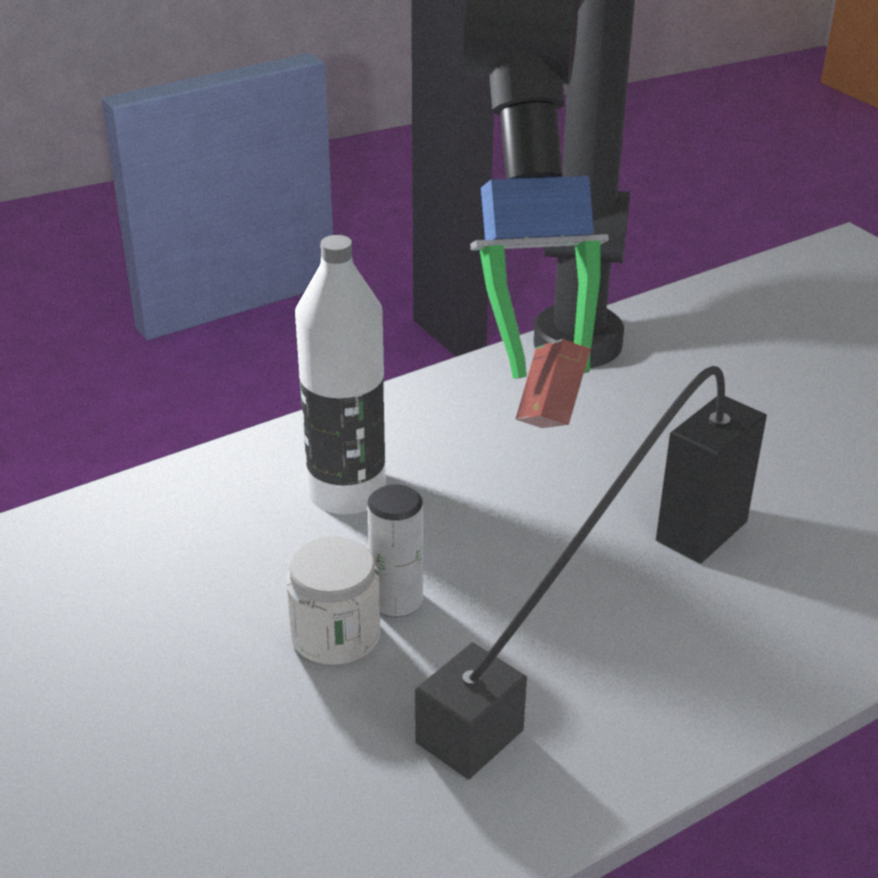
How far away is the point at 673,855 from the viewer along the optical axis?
1.933 m

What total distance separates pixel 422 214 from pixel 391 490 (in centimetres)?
168.6

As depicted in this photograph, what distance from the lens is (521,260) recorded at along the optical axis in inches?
131.33

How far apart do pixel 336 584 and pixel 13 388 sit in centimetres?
183.5

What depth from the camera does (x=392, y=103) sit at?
3.933 m

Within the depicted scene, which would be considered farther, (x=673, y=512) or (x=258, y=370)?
(x=258, y=370)

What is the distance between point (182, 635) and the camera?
1.325 m

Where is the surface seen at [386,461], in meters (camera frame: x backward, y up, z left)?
(-1.553, -0.026, 0.060)

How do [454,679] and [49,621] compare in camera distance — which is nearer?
[454,679]

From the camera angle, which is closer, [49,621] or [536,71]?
[536,71]

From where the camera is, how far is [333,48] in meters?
3.756

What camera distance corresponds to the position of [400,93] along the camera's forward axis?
392.7 cm

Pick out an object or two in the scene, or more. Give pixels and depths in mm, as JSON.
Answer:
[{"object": "box", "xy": [552, 384], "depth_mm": 1201}, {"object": "bottle", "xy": [341, 383], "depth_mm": 1373}]

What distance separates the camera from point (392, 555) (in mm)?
1293

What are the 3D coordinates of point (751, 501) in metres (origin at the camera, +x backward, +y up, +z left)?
(-1.450, -0.068, -0.336)

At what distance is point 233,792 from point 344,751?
0.104 metres

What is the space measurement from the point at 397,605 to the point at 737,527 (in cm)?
38.6

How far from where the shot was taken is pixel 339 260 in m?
1.322
